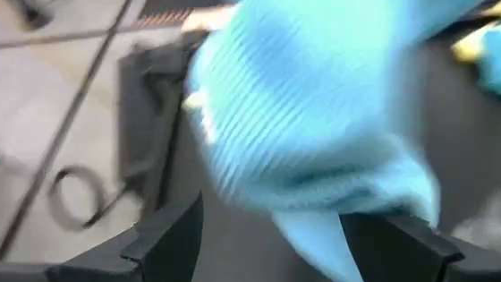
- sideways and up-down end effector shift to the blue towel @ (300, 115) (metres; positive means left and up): (-0.005, +0.039)
